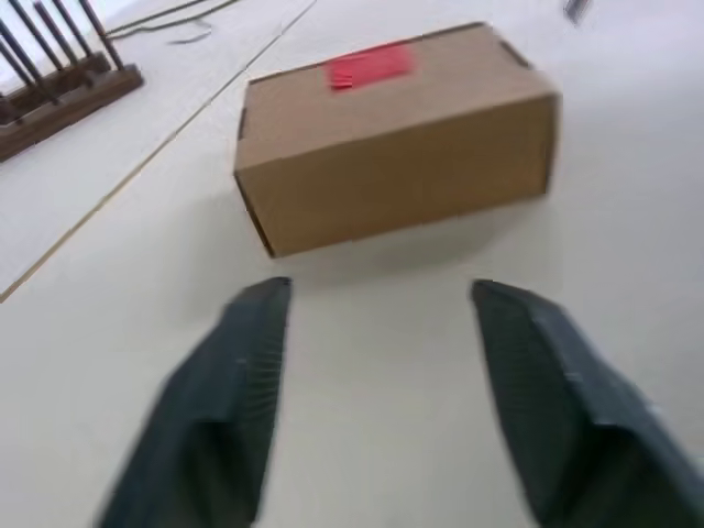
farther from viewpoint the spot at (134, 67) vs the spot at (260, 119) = spot at (134, 67)
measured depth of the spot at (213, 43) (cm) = 47.6
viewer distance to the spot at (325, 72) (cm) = 22.8
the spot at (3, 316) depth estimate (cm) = 23.0
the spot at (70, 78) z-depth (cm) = 41.8
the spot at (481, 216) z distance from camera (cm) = 19.7
